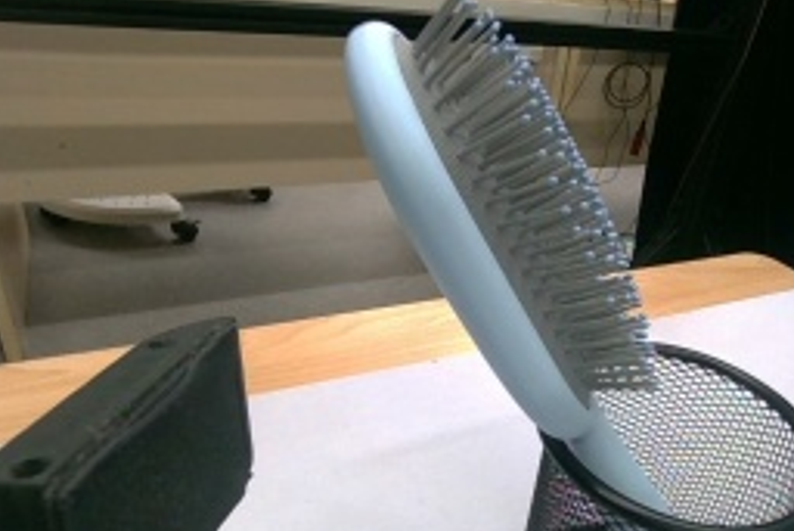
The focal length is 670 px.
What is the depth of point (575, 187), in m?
0.148
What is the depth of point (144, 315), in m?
1.462
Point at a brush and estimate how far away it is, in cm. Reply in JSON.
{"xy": [488, 181], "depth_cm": 14.4}
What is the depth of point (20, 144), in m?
1.126
